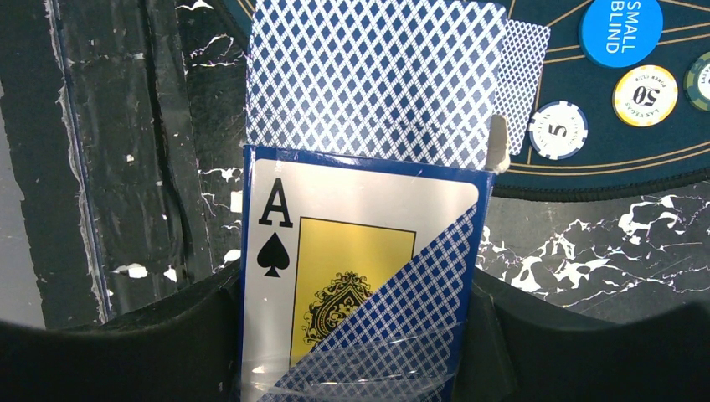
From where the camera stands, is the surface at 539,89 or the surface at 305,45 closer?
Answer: the surface at 305,45
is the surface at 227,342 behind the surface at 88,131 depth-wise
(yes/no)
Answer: no
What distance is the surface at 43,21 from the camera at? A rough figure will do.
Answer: 11 inches
